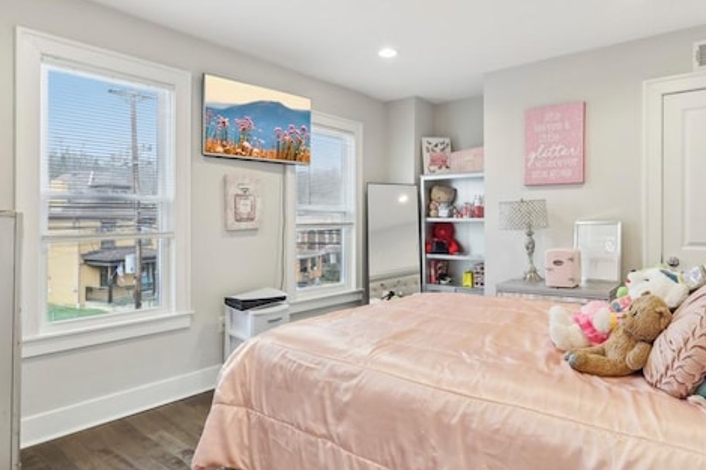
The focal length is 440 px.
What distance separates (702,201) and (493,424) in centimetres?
270

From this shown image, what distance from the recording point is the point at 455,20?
2790 mm

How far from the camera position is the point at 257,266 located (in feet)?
11.8

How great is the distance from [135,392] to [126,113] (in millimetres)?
1807

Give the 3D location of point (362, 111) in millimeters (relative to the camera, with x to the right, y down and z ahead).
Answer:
(112, -1284, 4514)

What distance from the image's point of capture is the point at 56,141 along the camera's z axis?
263 centimetres

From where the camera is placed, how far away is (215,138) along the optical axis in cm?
325

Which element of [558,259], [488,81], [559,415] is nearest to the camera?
[559,415]

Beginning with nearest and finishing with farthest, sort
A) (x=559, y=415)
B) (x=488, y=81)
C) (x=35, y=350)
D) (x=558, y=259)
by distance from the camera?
(x=559, y=415)
(x=35, y=350)
(x=558, y=259)
(x=488, y=81)

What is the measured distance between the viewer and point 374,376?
143cm

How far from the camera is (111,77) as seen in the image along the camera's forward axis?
2.80 meters

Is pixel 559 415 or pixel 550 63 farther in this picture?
pixel 550 63

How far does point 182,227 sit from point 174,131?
2.18 ft

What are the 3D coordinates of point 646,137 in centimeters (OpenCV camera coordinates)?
(212, -70, 301)

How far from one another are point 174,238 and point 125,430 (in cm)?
120

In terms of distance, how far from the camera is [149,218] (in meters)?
3.05

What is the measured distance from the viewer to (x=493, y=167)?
12.5 ft

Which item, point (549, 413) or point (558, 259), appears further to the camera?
point (558, 259)

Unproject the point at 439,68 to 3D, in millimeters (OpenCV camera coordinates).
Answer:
(758, -1453, 3728)

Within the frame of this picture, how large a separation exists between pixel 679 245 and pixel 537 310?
1.59 meters

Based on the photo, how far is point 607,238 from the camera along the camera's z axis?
3.16m

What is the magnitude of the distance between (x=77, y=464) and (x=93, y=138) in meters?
1.81

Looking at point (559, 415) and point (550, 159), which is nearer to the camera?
point (559, 415)
